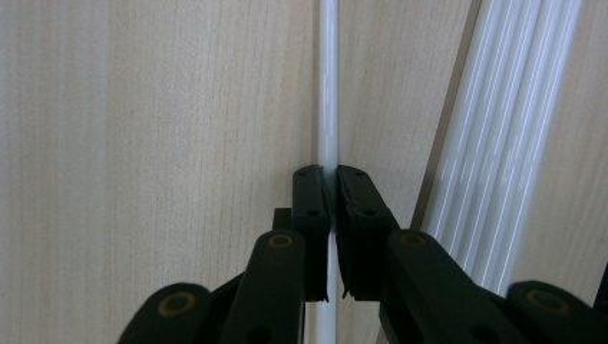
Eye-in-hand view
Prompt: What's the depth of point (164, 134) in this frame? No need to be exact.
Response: Its depth is about 10 centimeters.

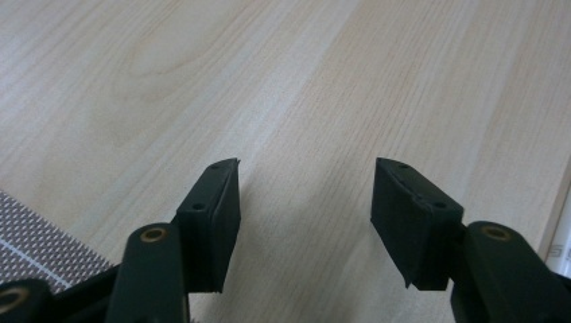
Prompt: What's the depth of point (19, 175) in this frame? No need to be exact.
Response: Its depth is about 11 centimeters.

